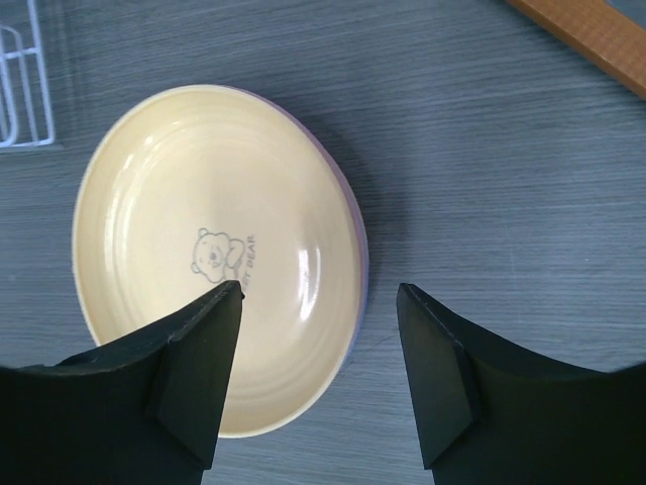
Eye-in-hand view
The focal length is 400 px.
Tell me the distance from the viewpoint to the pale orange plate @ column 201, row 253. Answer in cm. 25.7 cm
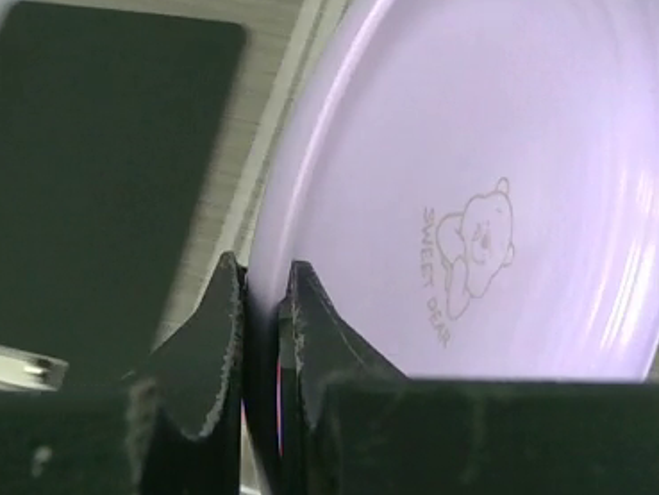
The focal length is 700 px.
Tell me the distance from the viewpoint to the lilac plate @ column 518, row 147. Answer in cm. 19.6 cm
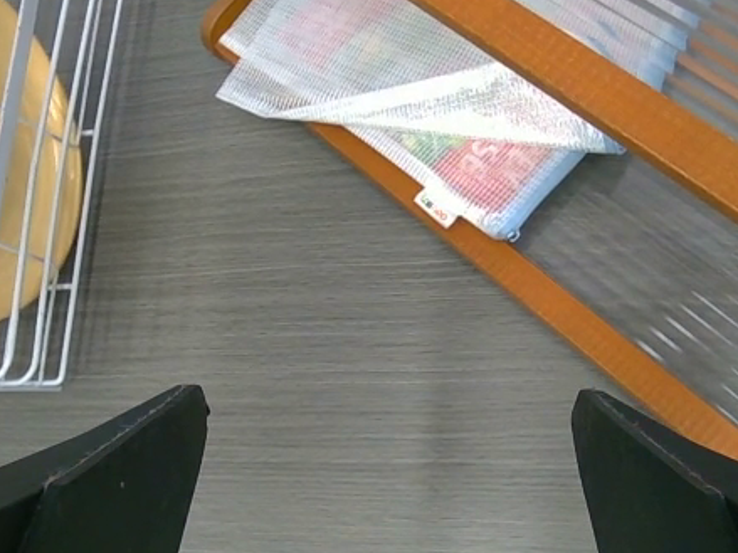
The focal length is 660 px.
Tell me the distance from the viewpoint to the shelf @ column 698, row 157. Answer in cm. 21.7 cm
